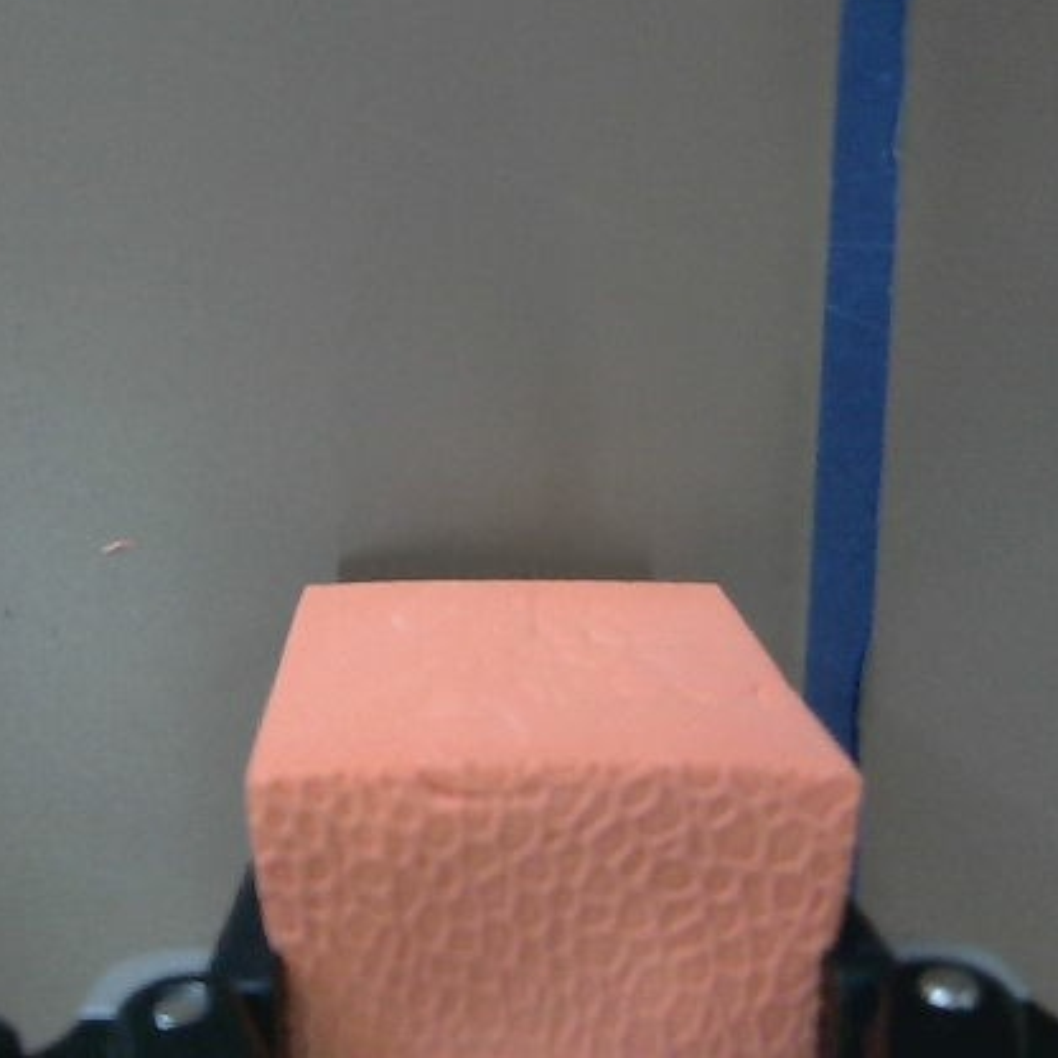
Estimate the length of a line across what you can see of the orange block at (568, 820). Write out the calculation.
True span ≈ 6.4 cm
Endpoints: (250, 820), (853, 820)
Span in the image = 853 - 250 = 603 px
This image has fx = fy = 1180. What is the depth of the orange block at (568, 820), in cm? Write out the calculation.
Distance = focal length · true span / span in the image = 1180 · 6.4 / 603 = 12.5 cm
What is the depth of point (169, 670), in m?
0.184
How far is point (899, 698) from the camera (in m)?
0.182
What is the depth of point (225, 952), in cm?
12.5
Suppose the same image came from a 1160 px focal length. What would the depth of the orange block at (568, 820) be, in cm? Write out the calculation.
Distance = focal length · true span / span in the image = 1160 · 6.4 / 603 = 12.3 cm
